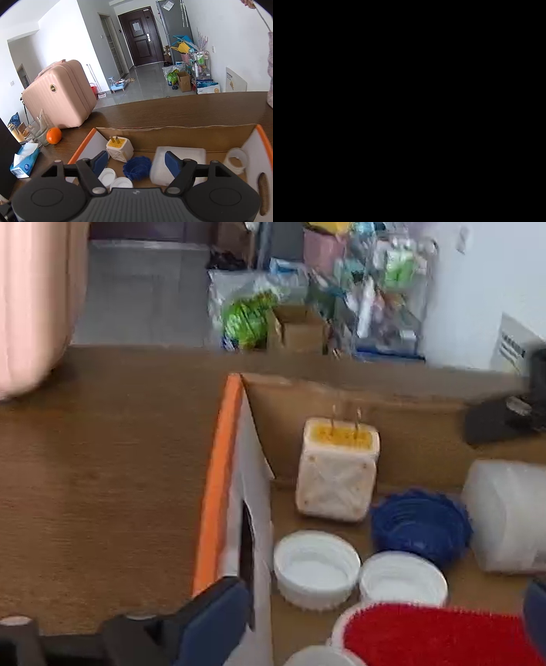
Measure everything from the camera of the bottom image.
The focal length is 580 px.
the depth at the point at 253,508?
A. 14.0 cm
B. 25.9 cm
B.

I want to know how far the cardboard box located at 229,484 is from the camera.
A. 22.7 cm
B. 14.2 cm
A.

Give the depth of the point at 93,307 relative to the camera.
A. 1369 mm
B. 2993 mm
B.

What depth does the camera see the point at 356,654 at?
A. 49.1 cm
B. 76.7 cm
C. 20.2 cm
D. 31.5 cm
C.

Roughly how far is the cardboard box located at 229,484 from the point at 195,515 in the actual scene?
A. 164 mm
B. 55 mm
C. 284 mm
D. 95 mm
D.

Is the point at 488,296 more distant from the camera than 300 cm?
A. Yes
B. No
B.

